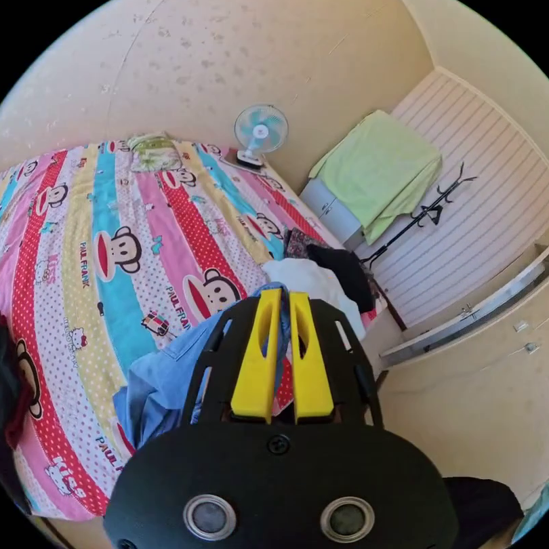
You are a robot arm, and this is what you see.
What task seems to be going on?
The gripper seems to be handling or tidying clothes.
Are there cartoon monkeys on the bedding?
Yes, several monkey faces.
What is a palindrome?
A palindrome is a word or phrase that reads the same forwards and backwards.
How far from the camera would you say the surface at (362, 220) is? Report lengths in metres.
Approx. 1.80 metres
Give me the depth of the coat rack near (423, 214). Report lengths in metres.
Approx. 1.57 metres
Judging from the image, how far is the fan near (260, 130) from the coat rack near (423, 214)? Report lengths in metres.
Approx. 1.71 metres
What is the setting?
It is a bedroom with a colorful striped bedspread.
